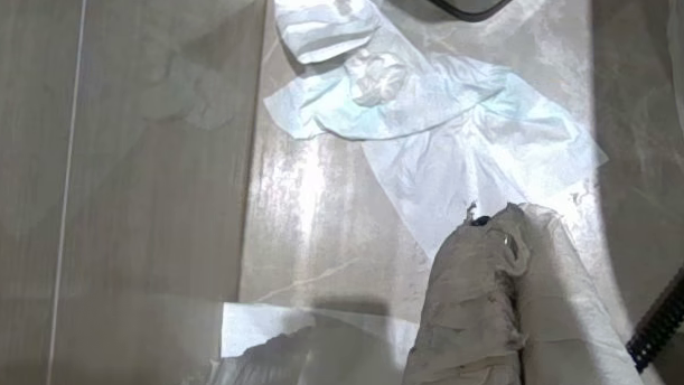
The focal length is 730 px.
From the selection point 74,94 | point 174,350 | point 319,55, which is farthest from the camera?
point 319,55

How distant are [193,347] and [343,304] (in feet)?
0.421

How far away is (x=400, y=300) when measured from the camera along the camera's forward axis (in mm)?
573

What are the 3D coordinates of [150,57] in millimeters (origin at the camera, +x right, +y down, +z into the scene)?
(-97, -68, 403)

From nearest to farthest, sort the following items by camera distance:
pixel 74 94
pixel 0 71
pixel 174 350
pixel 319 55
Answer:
pixel 0 71, pixel 74 94, pixel 174 350, pixel 319 55

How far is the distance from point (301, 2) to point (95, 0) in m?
0.251

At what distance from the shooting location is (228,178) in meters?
0.548

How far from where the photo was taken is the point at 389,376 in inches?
22.35

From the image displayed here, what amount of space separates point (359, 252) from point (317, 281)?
0.134 feet

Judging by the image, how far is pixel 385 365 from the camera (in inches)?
22.31

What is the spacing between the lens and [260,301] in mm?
585

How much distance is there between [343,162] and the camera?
592mm

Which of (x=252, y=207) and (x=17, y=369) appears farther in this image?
(x=252, y=207)

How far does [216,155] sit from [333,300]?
5.85 inches

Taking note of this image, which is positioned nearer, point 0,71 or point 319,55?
point 0,71

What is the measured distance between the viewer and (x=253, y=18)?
57.2cm

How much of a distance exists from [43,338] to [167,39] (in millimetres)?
179

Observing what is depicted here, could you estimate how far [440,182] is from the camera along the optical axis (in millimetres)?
580

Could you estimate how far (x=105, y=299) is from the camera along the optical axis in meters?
0.376

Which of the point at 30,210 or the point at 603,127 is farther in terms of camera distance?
the point at 603,127

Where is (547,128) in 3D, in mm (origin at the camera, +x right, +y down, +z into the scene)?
(166, -52, 579)

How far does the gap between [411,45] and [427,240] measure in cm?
15.3

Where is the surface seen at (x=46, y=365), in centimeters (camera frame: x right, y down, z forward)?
(-12.7, 7.6, 32.8)
